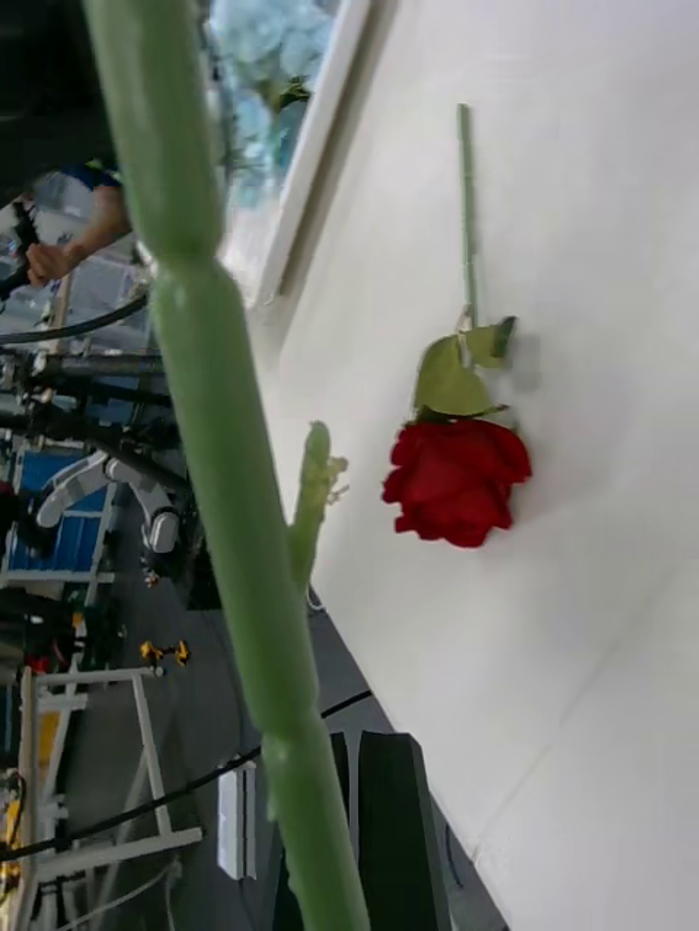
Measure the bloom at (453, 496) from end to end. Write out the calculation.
Actual size: about 7.2 cm
Opposite edges: (445, 539), (469, 419)
Size in the image = sqrt((469 - 445)^2 + (539 - 419)^2) = 122 px
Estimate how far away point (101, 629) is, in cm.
444.0
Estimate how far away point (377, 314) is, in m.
0.473
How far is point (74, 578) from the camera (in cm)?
464.4
